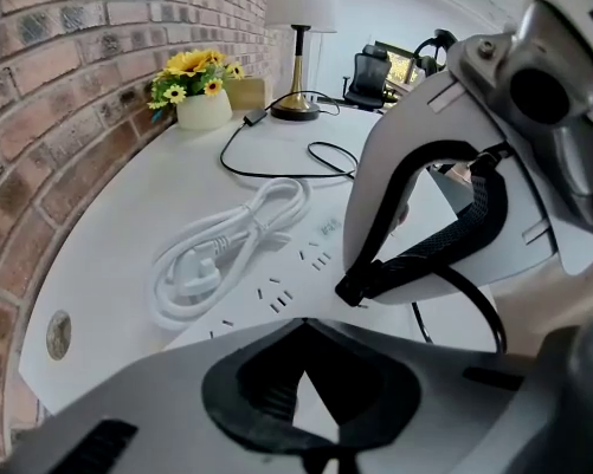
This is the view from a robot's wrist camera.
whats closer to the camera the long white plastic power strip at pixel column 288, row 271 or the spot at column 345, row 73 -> The long white plastic power strip at pixel column 288, row 271 is the nearer one.
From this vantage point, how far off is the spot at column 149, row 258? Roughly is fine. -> Maybe 16 cm.
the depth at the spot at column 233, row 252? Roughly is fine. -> Looks like 15 cm.
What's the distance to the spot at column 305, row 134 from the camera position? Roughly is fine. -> Somewhere near 34 cm.
